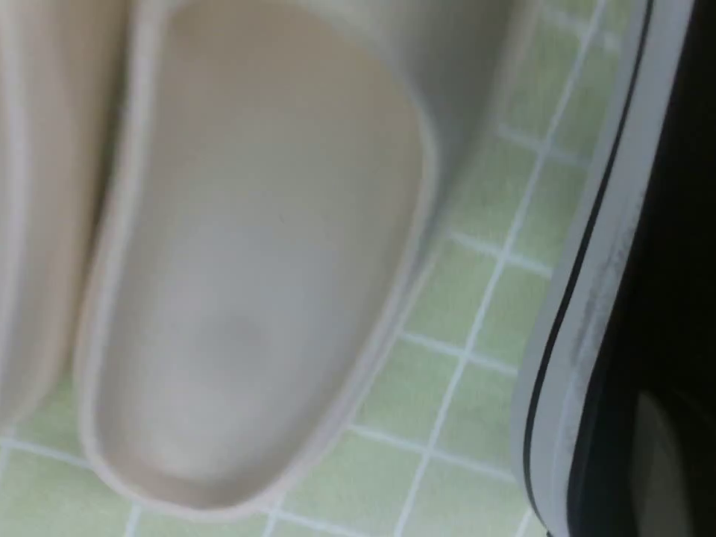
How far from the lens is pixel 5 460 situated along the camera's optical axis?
0.253 metres

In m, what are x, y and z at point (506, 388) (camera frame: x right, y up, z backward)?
(0.059, -0.048, -0.264)

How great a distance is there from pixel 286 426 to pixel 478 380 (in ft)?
0.256

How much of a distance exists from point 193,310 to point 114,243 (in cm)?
3.4

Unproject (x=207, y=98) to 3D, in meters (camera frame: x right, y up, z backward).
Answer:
(-0.044, 0.050, -0.205)

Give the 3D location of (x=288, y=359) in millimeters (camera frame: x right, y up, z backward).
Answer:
(-24, -31, -237)

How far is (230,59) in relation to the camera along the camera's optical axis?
8.11 inches

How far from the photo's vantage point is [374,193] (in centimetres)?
22.6

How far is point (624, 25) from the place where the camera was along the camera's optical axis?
0.786 ft

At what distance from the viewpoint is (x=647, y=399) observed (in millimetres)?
111

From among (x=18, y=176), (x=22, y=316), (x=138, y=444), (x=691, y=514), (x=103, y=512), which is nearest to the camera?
(x=691, y=514)

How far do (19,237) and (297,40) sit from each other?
0.099 metres

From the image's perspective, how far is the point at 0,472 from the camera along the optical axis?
0.254 metres

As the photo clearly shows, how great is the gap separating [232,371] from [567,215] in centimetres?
13.5

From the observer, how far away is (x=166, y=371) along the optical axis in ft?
0.762

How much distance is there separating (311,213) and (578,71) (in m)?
0.110

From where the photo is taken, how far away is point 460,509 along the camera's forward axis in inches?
10.75

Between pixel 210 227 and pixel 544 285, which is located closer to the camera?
pixel 210 227

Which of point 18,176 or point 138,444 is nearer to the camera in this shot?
point 18,176

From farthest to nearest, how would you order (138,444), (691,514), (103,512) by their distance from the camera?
(103,512), (138,444), (691,514)

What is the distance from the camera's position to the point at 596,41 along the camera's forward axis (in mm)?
239

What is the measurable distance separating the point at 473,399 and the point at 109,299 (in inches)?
5.44

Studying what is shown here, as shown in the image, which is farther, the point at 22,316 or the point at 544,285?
the point at 544,285
